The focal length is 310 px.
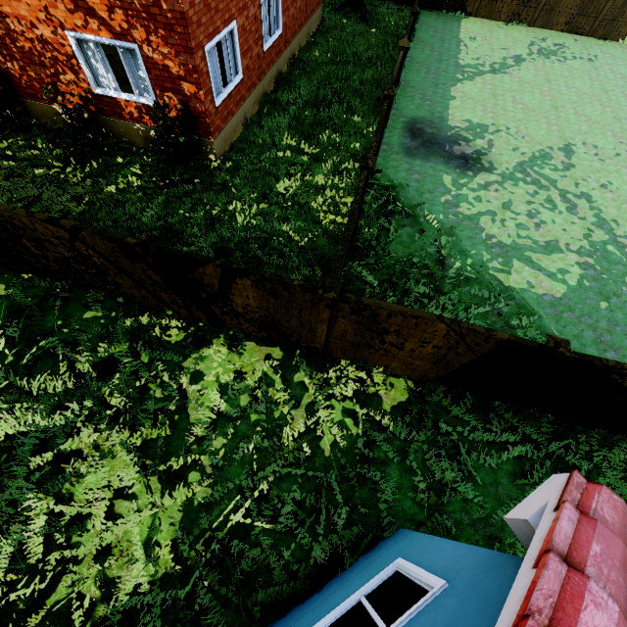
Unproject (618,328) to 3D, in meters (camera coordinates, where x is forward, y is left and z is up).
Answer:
(7.69, -7.49, -0.37)

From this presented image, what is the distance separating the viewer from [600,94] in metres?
14.2

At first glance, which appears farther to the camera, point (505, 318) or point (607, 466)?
point (505, 318)

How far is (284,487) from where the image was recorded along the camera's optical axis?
554 cm

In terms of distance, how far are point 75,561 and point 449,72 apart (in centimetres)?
2040

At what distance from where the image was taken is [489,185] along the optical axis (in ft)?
33.8

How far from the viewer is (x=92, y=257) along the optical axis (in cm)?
597

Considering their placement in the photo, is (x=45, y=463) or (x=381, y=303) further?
(x=45, y=463)

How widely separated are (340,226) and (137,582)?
8.27 metres

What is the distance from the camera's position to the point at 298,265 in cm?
791

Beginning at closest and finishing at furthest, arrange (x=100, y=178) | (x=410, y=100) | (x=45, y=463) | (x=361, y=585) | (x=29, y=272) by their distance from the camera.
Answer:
(x=361, y=585) → (x=45, y=463) → (x=29, y=272) → (x=100, y=178) → (x=410, y=100)

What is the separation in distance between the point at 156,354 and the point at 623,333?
10883mm

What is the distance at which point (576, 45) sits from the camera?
1709 centimetres

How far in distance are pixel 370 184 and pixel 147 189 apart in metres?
6.77

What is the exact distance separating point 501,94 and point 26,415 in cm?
1935

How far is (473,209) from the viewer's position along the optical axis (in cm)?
966

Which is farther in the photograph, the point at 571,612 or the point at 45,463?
the point at 45,463

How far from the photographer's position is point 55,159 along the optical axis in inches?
373

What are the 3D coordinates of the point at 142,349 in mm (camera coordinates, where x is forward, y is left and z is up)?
(6566, 3581, -749)

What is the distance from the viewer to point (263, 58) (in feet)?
36.6

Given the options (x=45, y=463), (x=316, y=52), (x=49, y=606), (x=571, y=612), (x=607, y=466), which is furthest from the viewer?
(x=316, y=52)

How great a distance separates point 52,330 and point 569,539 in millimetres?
8800

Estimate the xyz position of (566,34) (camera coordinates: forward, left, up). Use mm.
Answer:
(17859, -14427, 15878)
